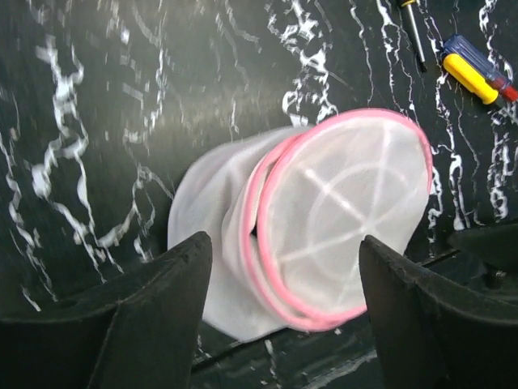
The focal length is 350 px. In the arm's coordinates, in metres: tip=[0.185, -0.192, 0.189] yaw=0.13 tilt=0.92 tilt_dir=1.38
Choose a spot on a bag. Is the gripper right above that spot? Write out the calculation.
Bag: pixel (297, 190)
Going straight down, the gripper lands at: (239, 223)
Error right in the picture ≈ 0.036 m
Error up in the picture ≈ 0.021 m
Picture right, in the arm's axes = (cos(yaw), sin(yaw)) = (cos(0.13), sin(0.13)) = (0.992, 0.130)
Picture up, in the arm's axes = (-sin(yaw), cos(yaw)) = (-0.130, 0.992)
Move = error right * picture right + error up * picture up = 0.036 * (0.992, 0.130) + 0.021 * (-0.130, 0.992) = (0.033, 0.026) m
New position = tip + move = (0.185, -0.192) + (0.033, 0.026) = (0.218, -0.166) m
Length of the move = sqrt(0.033^2 + 0.026^2) = 0.042 m
Lined up (within 0.02 m)? 0.042 >= 0.02, so no
